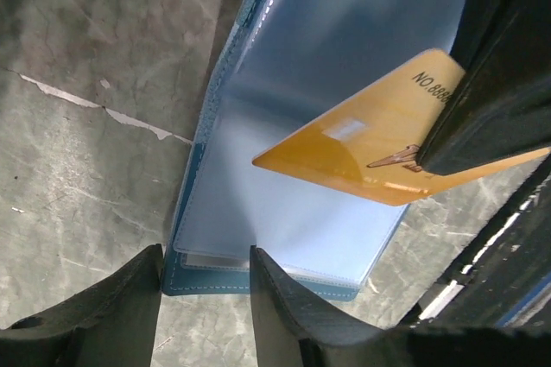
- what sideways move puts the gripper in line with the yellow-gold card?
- 43 mm to the right
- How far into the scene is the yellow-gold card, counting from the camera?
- about 107 mm
